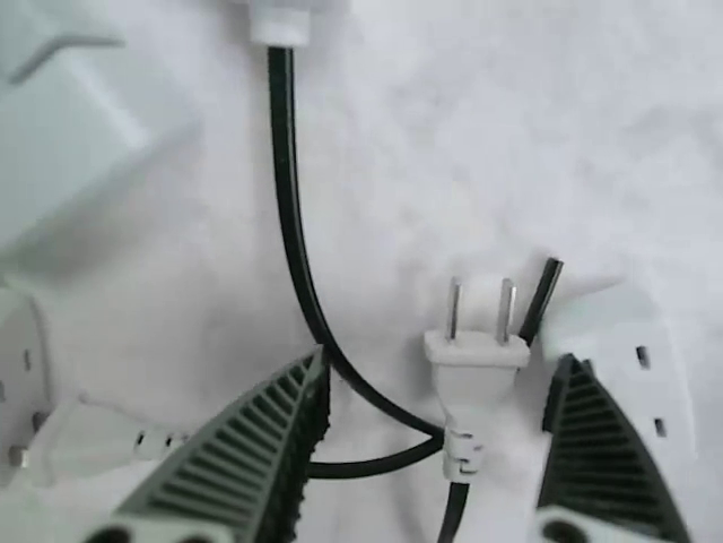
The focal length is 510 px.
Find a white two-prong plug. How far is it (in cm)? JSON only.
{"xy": [476, 364], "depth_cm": 12.9}
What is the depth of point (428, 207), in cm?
12.2
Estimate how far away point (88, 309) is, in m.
0.136
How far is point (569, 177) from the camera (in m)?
0.118
